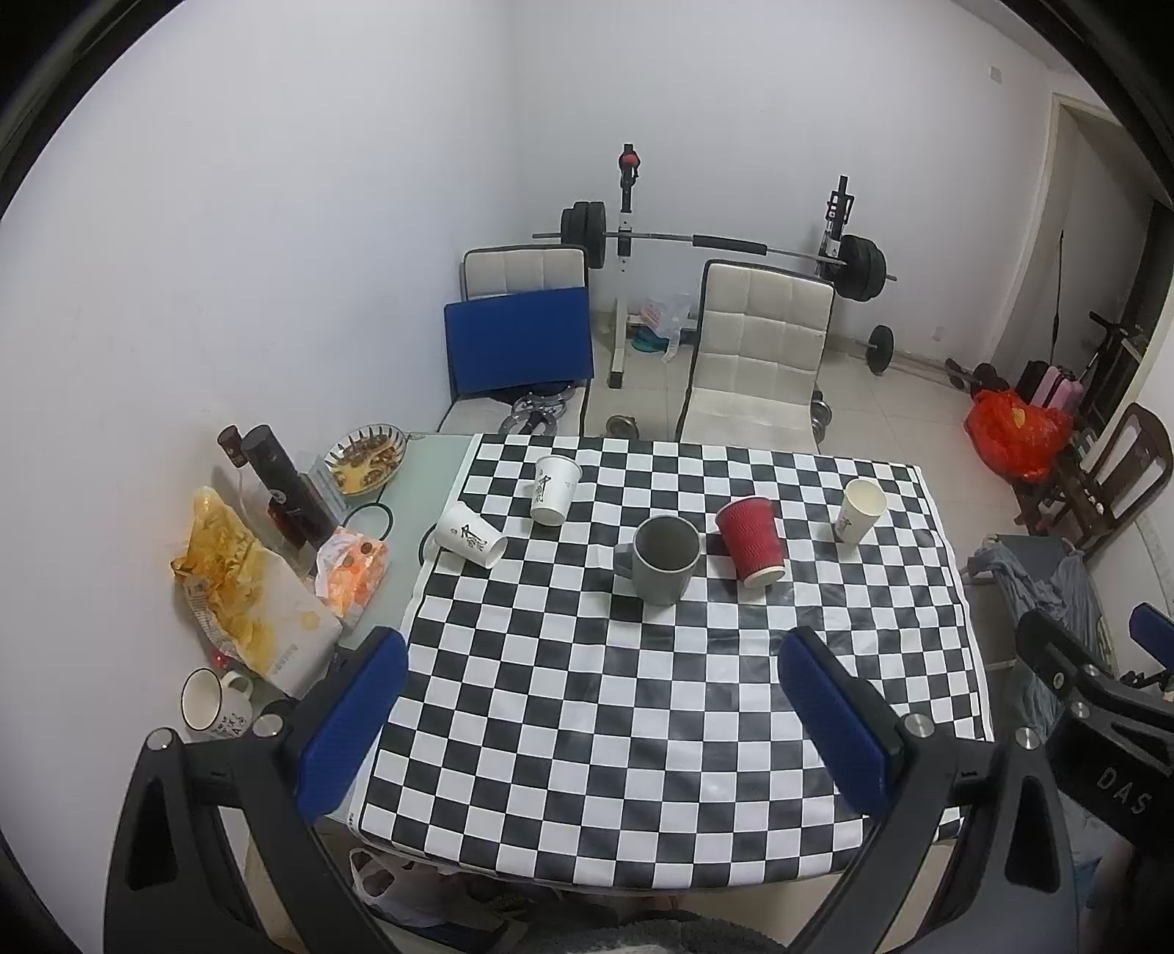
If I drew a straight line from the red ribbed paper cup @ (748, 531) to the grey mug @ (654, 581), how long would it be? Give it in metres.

About 0.155 m, straight-line.

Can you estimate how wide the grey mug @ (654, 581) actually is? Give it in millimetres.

Approximately 109 mm.

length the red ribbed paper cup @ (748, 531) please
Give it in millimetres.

About 123 mm.

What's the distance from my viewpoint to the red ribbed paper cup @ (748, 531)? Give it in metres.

It's about 0.591 m away.

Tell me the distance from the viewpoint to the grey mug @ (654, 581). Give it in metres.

That's 0.547 m.

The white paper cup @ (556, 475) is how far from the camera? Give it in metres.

Around 0.678 m.

